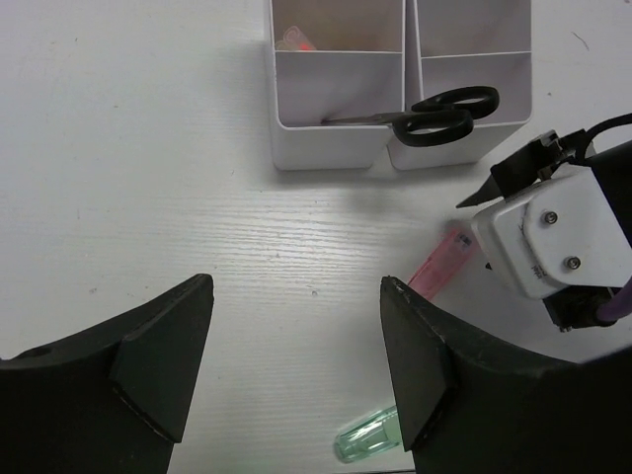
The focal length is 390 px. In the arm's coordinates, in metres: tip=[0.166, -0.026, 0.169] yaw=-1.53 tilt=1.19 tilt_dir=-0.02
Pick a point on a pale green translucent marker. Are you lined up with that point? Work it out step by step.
Pale green translucent marker: at (376, 434)
Going straight down, the gripper lands at: (269, 322)
Error right in the picture ≈ 0.081 m
Error up in the picture ≈ -0.081 m
Picture right, in the arm's axes = (cos(yaw), sin(yaw)) = (cos(-1.53), sin(-1.53)) = (0.041, -0.999)
Picture up, in the arm's axes = (-sin(yaw), cos(yaw)) = (0.999, 0.041)
Move = error right · picture right + error up · picture up = 0.081 · (0.041, -0.999) + (-0.081) · (0.999, 0.041) = (-0.078, -0.084) m
New position = tip + move = (0.166, -0.026) + (-0.078, -0.084) = (0.088, -0.110) m
Length of the move = √((-0.078)² + (-0.084)²) = 0.115 m
Lined up (within 0.02 m)? 0.115 ≥ 0.02, so no
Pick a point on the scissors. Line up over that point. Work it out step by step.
Scissors: at (446, 116)
Going straight down, the gripper lands at: (269, 322)
Error right in the picture ≈ 0.095 m
Error up in the picture ≈ 0.113 m
Picture right, in the arm's axes = (cos(yaw), sin(yaw)) = (cos(-1.53), sin(-1.53)) = (0.041, -0.999)
Picture up, in the arm's axes = (-sin(yaw), cos(yaw)) = (0.999, 0.041)
Move = error right · picture right + error up · picture up = 0.095 · (0.041, -0.999) + 0.113 · (0.999, 0.041) = (0.117, -0.090) m
New position = tip + move = (0.166, -0.026) + (0.117, -0.090) = (0.283, -0.116) m
Length of the move = √(0.117² + (-0.090)²) = 0.148 m
Lined up before moving (within 0.02 m)? 0.148 ≥ 0.02, so no
